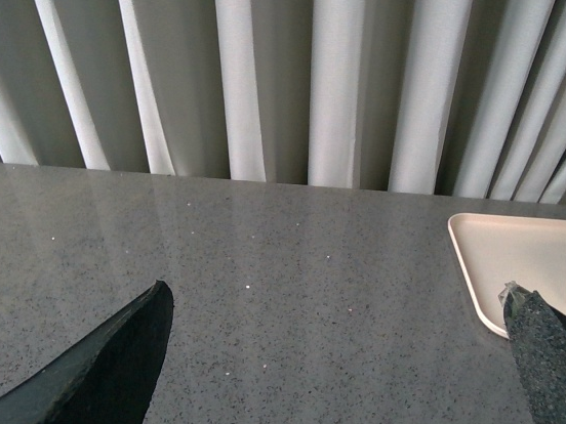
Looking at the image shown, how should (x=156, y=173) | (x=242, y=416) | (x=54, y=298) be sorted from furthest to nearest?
(x=156, y=173) > (x=54, y=298) > (x=242, y=416)

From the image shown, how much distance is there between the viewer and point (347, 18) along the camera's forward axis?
1.660 feet

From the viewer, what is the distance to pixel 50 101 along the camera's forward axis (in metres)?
0.689

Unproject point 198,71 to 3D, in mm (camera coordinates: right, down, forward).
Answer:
(-128, -213, 622)

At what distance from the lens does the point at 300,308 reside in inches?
16.93

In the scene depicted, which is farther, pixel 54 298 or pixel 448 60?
pixel 448 60

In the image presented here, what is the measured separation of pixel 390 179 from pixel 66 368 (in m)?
0.635

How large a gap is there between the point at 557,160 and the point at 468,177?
0.122m

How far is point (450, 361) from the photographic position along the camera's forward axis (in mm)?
373

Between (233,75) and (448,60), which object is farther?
(233,75)

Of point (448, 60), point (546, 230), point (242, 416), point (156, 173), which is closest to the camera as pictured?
point (242, 416)

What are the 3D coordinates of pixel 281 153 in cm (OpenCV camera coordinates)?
(-0.2, -9.6, 66.7)

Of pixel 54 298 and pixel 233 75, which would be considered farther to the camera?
pixel 233 75

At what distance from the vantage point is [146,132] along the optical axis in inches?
25.48

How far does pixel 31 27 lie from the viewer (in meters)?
0.620

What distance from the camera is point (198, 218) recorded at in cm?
58.3

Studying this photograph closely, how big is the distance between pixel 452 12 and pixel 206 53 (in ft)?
1.127

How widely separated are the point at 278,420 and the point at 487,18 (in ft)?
1.732

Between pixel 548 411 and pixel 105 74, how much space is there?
2.262ft

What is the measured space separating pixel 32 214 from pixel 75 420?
627mm

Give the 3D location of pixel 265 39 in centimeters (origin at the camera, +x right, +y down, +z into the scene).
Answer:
(-2.4, -23.1, 54.6)

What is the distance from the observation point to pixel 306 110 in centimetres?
62.9

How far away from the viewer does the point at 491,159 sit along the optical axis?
588 millimetres
